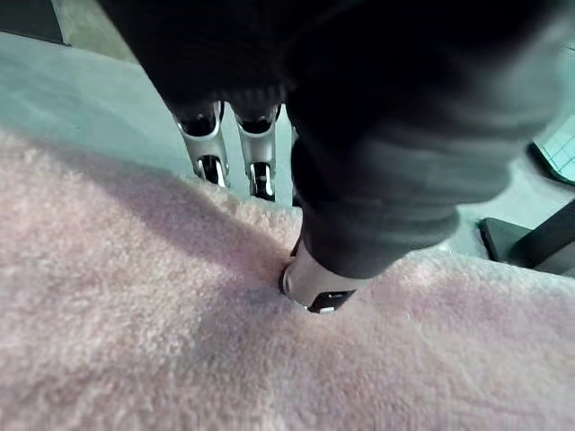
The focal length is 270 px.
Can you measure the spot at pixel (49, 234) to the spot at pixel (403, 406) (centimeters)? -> Straight line: 15.3 cm.
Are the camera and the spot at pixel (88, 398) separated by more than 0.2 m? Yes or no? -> no
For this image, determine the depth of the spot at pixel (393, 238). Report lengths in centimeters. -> It's about 7.0 cm away.
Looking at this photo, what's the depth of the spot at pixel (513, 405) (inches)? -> I'd say 4.4 in.
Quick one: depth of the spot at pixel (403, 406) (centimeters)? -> Its depth is about 9.9 cm.
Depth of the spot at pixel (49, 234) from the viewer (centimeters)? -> I'd estimate 10.9 cm.
